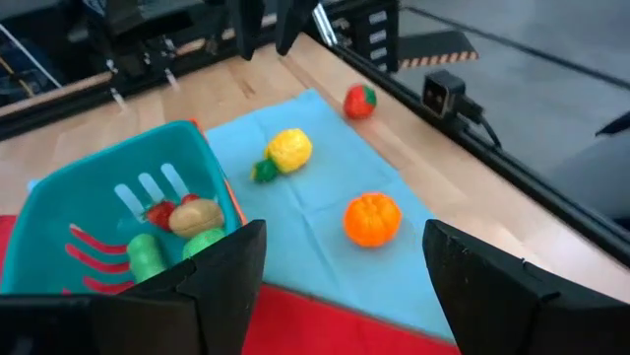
To be level with the pineapple seen at (x=289, y=147), the gripper must still advance 10.5 inches.
The lateral correction needed for the pineapple seen at (x=289, y=147) is to the left.
To bring the tool in line with the small teal plastic basket seen at (x=94, y=196), nudge it left.
The lateral move that lines the hand up with the strawberry seen at (x=158, y=213) is 7.3 inches left.
The forward offset of the small teal plastic basket seen at (x=94, y=196) from the gripper's fingertips along the gripper's pointing direction is 8.6 inches.
The strawberry seen at (x=158, y=213) lies at roughly 13.6 inches from the camera.
